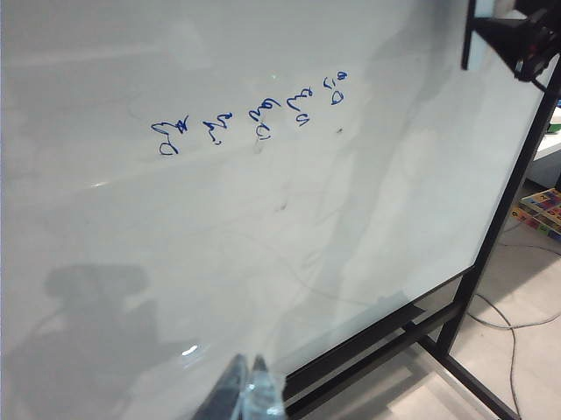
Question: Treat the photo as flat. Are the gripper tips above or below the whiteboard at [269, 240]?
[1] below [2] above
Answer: [1] below

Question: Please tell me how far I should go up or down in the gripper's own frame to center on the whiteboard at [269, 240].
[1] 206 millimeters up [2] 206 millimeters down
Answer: [2] 206 millimeters down

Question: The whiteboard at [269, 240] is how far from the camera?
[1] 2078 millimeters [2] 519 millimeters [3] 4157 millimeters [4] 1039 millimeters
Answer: [2] 519 millimeters

